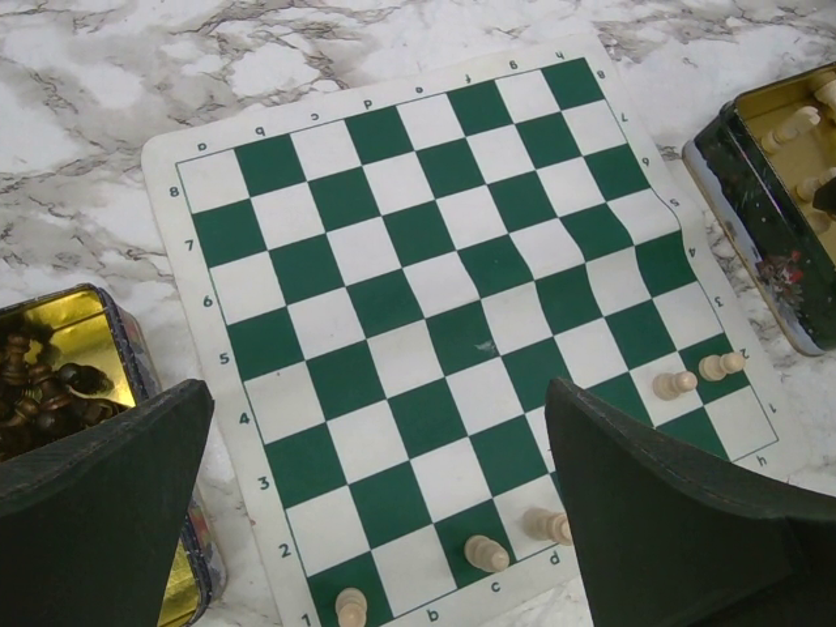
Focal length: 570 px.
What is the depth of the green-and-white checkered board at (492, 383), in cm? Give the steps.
True size ≈ 33.0 cm
Endpoints: (397, 81), (556, 582)
Size in the image = sqrt((556 - 397)^2 + (582 - 81)^2) = 526 px
Depth = focal length * true size / size in the image = 570 * 33.0 / 526 = 35.8 cm
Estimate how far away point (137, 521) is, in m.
0.107
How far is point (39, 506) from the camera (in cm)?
7.8
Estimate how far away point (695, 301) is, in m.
0.369
